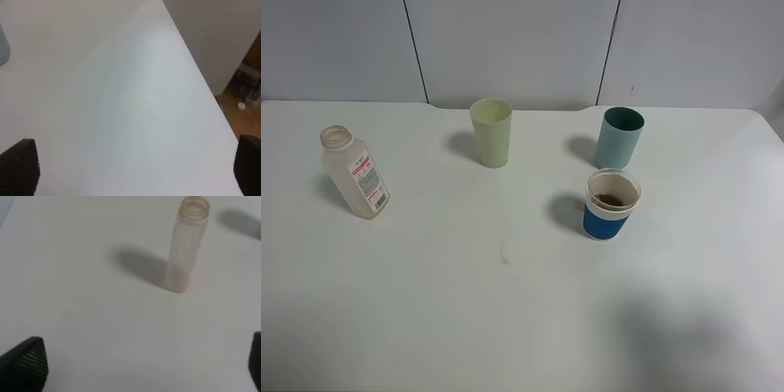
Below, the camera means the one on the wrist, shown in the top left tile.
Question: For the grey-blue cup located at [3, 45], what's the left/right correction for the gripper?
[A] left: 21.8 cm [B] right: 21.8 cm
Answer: A

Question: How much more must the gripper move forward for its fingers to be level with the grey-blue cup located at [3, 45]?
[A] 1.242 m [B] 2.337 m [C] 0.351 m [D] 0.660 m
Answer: C

